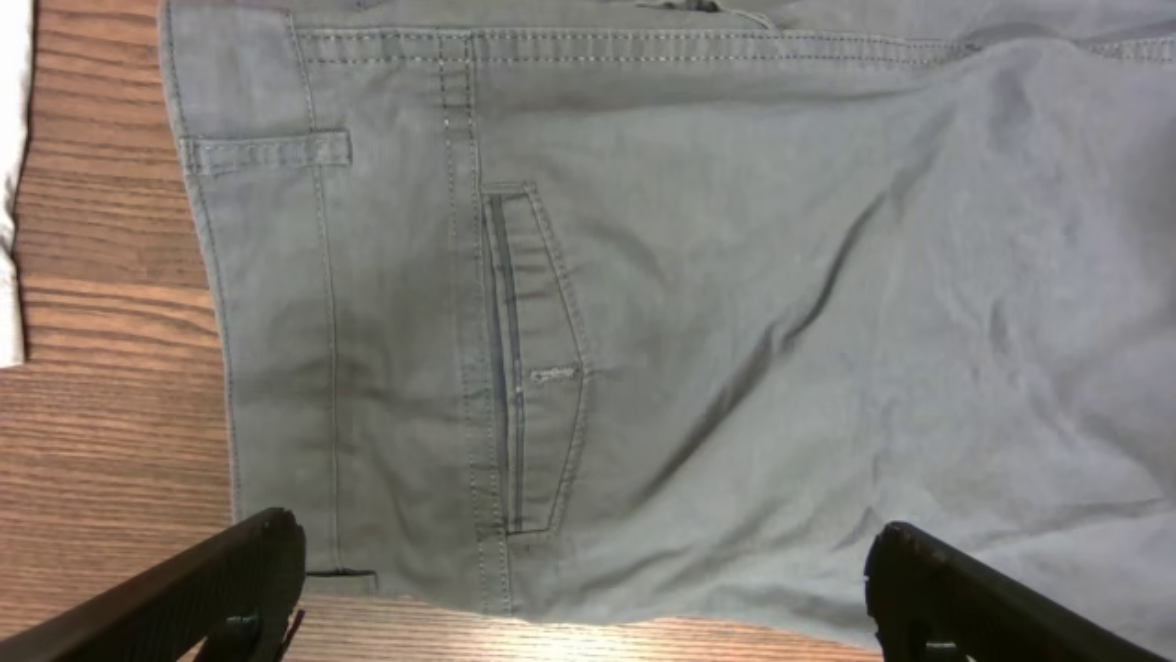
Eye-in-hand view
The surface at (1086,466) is 0.000m above the tabletop.
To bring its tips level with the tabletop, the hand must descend 0.154m.
